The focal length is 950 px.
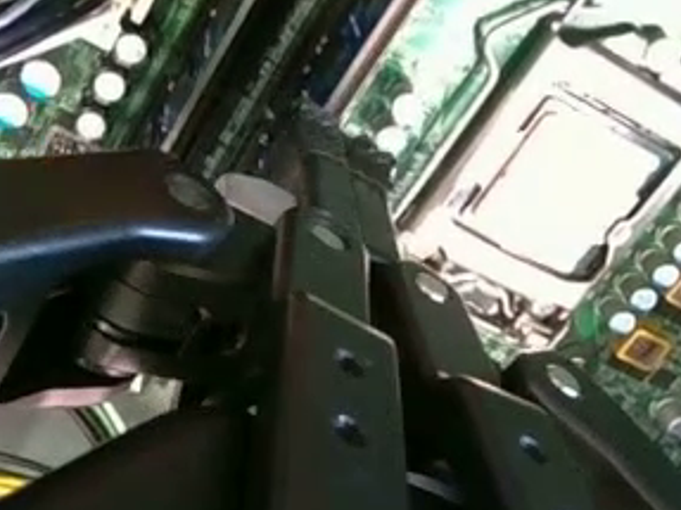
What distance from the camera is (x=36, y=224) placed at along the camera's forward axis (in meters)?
0.092

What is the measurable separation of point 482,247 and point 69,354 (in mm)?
122

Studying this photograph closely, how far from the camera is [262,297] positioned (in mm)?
107

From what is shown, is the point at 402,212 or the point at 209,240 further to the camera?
the point at 402,212

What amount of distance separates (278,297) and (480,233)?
0.372ft

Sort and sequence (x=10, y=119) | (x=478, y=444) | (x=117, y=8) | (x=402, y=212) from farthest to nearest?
(x=402, y=212) → (x=10, y=119) → (x=117, y=8) → (x=478, y=444)

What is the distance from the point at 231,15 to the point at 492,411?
3.60 inches

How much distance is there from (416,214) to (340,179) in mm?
64

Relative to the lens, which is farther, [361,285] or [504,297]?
[504,297]

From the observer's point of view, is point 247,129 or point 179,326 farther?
point 247,129

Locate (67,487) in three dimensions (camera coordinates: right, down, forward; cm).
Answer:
(-2.1, 1.8, 7.1)

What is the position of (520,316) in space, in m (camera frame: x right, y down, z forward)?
(0.041, 0.014, 0.224)

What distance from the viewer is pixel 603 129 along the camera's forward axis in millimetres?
199

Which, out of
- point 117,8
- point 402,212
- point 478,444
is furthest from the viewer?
point 402,212

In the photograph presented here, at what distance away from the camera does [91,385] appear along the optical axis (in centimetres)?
10.7

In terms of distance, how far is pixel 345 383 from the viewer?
0.295 feet

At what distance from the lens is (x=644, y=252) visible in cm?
21.7

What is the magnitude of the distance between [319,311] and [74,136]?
0.341ft

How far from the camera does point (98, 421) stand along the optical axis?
225 mm

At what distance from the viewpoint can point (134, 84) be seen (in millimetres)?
178

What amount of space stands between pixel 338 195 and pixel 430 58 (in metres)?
0.064

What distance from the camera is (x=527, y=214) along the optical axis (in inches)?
8.14

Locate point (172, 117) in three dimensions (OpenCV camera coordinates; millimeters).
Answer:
(-32, -26, 174)
